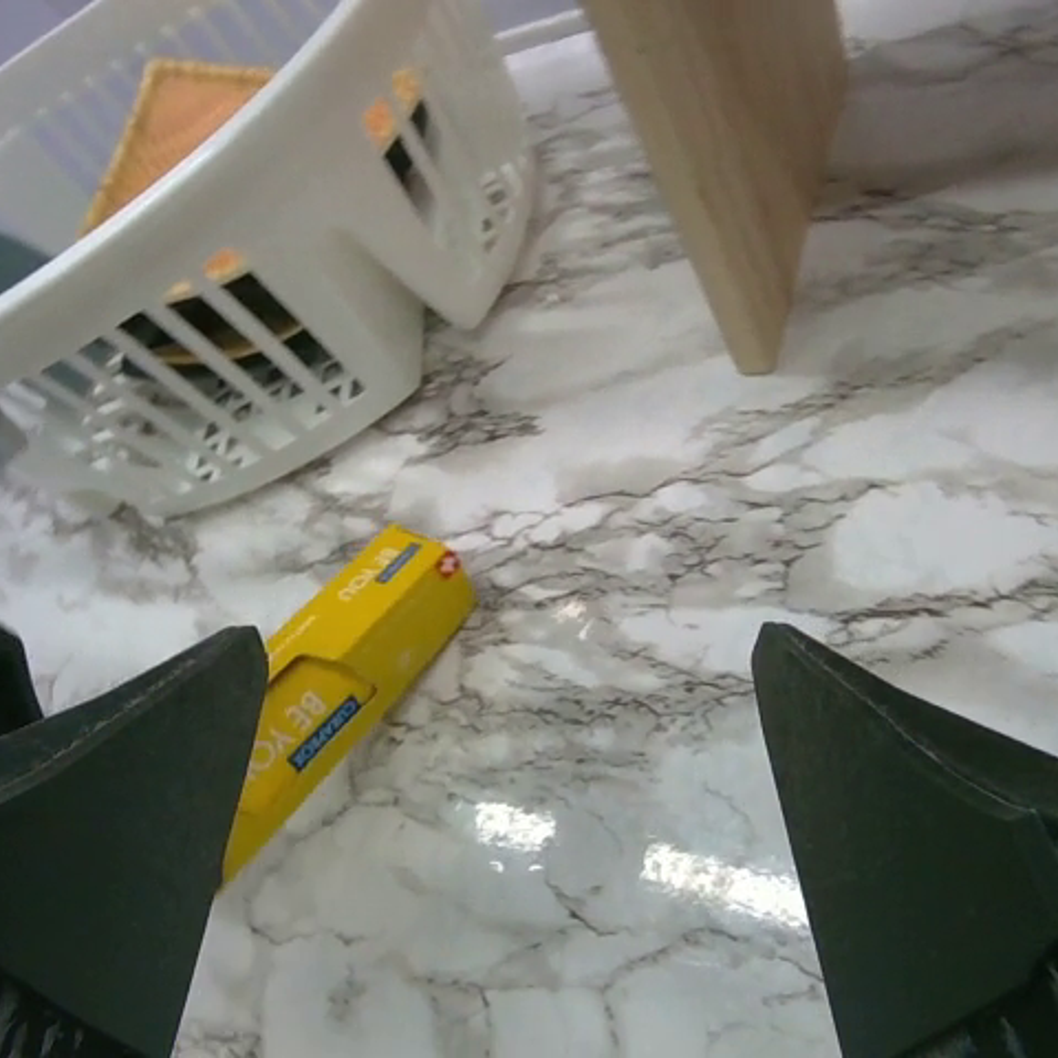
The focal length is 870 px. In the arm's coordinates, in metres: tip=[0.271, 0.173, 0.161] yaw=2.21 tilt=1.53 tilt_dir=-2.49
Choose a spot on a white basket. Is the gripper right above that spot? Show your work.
White basket: at (353, 247)
Where the gripper would land: (746, 871)
Offset right in the image ≈ -0.102 m
Offset up in the image ≈ 0.249 m
Image right, in the arm's axes = (cos(yaw), sin(yaw)) = (cos(2.21), sin(2.21)) = (-0.597, 0.803)
Image up, in the arm's axes = (-sin(yaw), cos(yaw)) = (-0.803, -0.597)
Move = offset right · image right + offset up · image up = -0.102 · (-0.597, 0.803) + 0.249 · (-0.803, -0.597) = (-0.139, -0.231) m
New position = tip + move = (0.271, 0.173) + (-0.139, -0.231) = (0.132, -0.058) m
Length of the move = √((-0.139)² + (-0.231)²) = 0.270 m
Lined up (within 0.02 m)? 0.270 ≥ 0.02, so no
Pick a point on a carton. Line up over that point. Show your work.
Carton: at (344, 660)
Where the gripper would land: (746, 871)
Offset right in the image ≈ -0.120 m
Offset up in the image ≈ 0.078 m
Image right, in the arm's axes = (cos(yaw), sin(yaw)) = (cos(2.21), sin(2.21)) = (-0.597, 0.803)
Image up, in the arm's axes = (-sin(yaw), cos(yaw)) = (-0.803, -0.597)
Move = offset right · image right + offset up · image up = -0.120 · (-0.597, 0.803) + 0.078 · (-0.803, -0.597) = (0.009, -0.143) m
New position = tip + move = (0.271, 0.173) + (0.009, -0.143) = (0.280, 0.030) m
Length of the move = √(0.009² + (-0.143)²) = 0.143 m
Lined up to begin with (within 0.02 m)? 0.143 ≥ 0.02, so no
